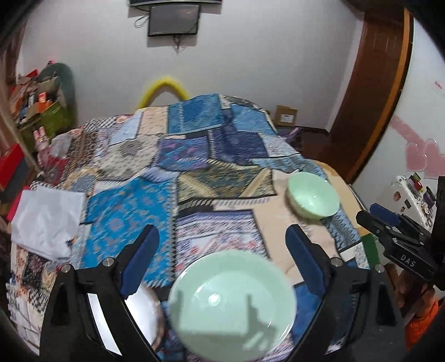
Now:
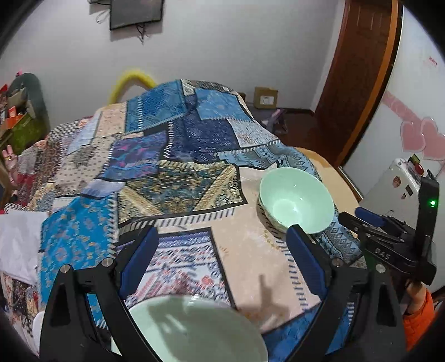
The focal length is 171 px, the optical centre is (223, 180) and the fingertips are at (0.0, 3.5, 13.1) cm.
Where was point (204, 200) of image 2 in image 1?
[247, 190]
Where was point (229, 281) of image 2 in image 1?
[267, 245]
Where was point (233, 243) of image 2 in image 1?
[269, 220]
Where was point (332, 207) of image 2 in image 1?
[337, 204]
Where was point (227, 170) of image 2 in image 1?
[264, 171]
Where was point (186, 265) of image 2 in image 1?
[236, 232]
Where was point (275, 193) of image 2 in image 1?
[298, 189]
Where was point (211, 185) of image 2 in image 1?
[252, 180]
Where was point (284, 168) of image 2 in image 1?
[304, 172]
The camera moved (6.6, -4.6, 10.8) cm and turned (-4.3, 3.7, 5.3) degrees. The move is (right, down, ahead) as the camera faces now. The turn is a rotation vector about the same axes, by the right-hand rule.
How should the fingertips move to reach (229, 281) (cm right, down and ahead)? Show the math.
In image 1: (267, 245)
Lens distortion: too large to triangulate
Depth ≈ 20.8 cm
Right of the camera ≈ 0.8 cm
Down from the camera ≈ 14.2 cm
From the fingertips = (right, down, depth) - fingertips = (0.8, 14.2, 20.8) - (0.0, 3.5, 13.1) = (0.8, 10.7, 7.7) cm
Between the fingers? no
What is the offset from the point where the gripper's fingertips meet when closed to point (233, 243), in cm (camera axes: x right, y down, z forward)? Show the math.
In image 1: (269, 220)
Lens distortion: small
With the camera's turn undone = (269, 220) rotated by (4.3, -3.7, -5.3) degrees = (260, 202)
Disparity in y = 202 - 243 = -41 px
Pixels from centre = 202 - 180 = 22 px
Depth = (focal length · move down - pixels from centre · move ahead) / disparity = (171 · (-4.6) - 22 · 10.8) / (-41) = (-786.6 - 237.6) / (-41) = -1024.2 / (-41) = 25.0 cm
Right of the camera ≈ 1.6 cm
Down from the camera ≈ 9.6 cm
From the fingertips = (right, down, depth) - fingertips = (1.6, 9.6, 25.0) - (0.0, 3.5, 13.1) = (1.6, 6.1, 11.9) cm
Between the fingers? no
